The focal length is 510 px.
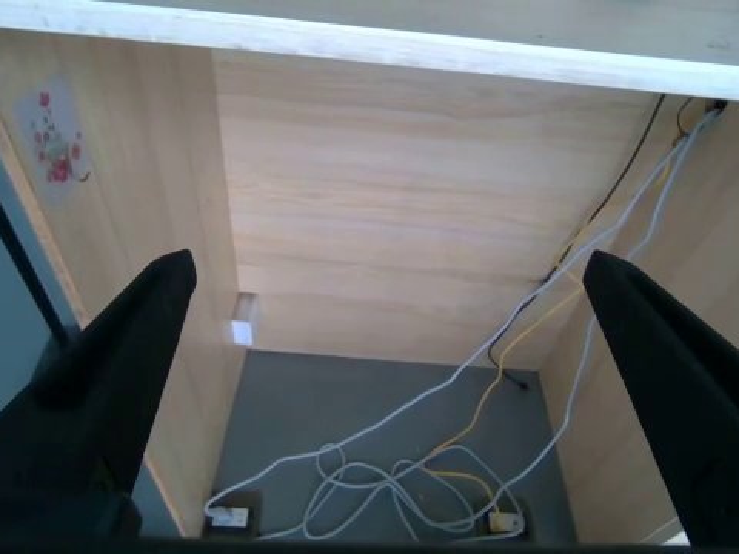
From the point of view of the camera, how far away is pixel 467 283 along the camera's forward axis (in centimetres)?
107.3

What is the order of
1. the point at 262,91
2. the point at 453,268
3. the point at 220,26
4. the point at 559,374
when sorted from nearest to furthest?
the point at 220,26, the point at 262,91, the point at 453,268, the point at 559,374

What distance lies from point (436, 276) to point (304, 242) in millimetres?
277

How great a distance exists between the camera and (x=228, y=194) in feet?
2.999

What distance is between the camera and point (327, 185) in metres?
0.904

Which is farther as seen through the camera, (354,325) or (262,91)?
(354,325)

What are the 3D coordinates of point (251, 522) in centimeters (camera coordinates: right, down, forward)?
(-22.9, 48.0, 99.1)

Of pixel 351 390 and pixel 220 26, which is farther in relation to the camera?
pixel 351 390

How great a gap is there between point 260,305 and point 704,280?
0.806 meters

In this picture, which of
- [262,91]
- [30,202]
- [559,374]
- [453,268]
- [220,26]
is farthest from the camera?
[559,374]

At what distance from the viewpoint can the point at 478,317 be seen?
1.142 m

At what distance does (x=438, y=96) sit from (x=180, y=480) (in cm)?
70.5

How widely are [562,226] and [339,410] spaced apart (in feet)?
1.994

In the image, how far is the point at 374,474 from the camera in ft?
3.502

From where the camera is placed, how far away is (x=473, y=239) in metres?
0.989

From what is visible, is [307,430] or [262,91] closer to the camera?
[262,91]

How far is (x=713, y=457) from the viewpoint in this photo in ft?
0.285

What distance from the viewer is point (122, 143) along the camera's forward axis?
1.578 feet

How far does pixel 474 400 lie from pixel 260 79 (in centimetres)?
82.7

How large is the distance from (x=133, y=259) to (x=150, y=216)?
6.5 centimetres

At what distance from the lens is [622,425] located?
921 millimetres

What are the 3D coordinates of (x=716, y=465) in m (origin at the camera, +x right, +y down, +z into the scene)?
(0.057, 0.031, 0.086)

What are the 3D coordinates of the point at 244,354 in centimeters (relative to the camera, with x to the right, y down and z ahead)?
(-29.4, 18.6, 120.9)
